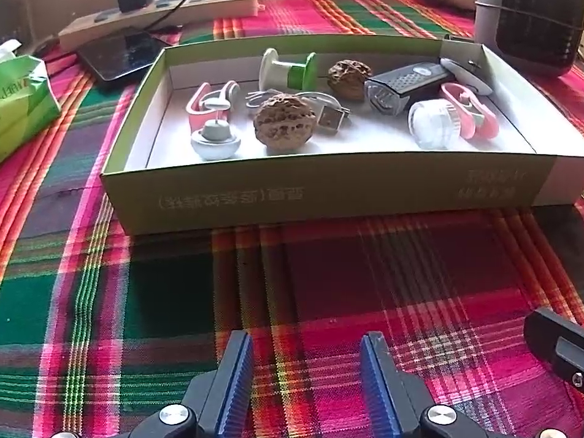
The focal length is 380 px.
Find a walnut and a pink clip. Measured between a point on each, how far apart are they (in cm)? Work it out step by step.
Walnut: pixel (284, 122), depth ≈ 17.8 cm
Pink clip: pixel (478, 122), depth ≈ 21.0 cm
Difference in the image plane ≈ 12.0 cm
Depth difference = 21.0 - 17.8 = 3.2 cm
Total distance = √(difference in the image plane² + depth difference²) = √(12.0² + 3.2²) = 12.4 cm
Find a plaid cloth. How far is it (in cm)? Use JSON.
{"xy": [18, 321], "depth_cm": 13.0}
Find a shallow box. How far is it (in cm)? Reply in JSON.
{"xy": [369, 169], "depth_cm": 14.6}
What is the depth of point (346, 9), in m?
0.409
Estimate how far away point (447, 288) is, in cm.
14.6
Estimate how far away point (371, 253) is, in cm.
15.6
